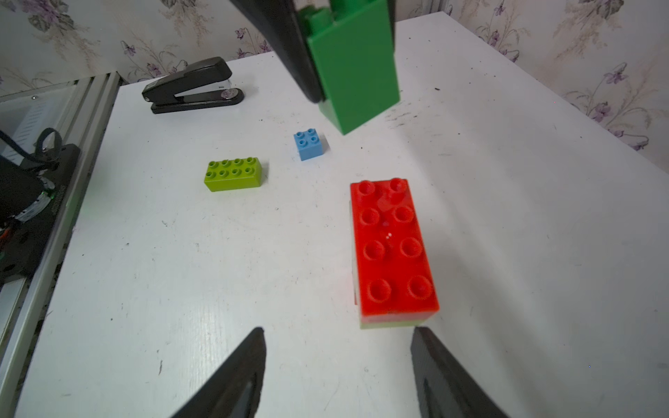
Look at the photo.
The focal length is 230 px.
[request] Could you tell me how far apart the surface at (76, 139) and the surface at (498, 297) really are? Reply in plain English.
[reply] A straight line from the surface at (76, 139) to the surface at (498, 297) would be 614 millimetres long.
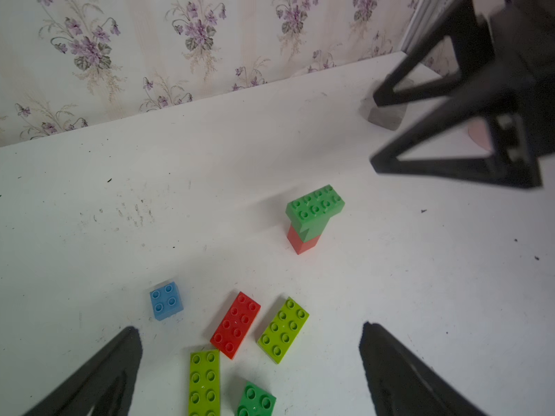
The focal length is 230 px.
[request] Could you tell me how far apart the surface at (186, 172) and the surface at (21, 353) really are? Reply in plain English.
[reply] A straight line from the surface at (186, 172) to the surface at (21, 353) would be 307 millimetres long.
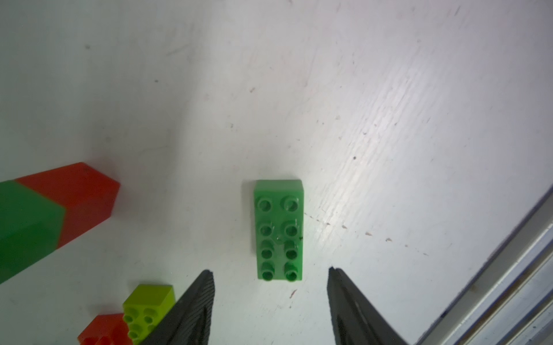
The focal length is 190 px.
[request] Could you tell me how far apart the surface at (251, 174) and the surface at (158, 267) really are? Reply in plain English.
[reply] A straight line from the surface at (251, 174) to the surface at (158, 267) would be 114 millimetres long.
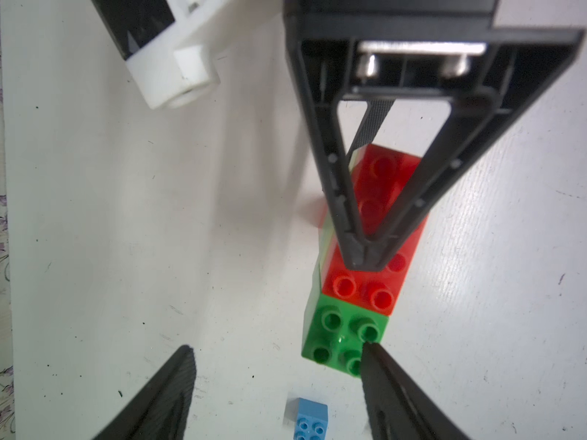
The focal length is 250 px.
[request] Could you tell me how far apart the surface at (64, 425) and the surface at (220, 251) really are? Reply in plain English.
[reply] A straight line from the surface at (64, 425) to the surface at (220, 251) would be 335 millimetres long.
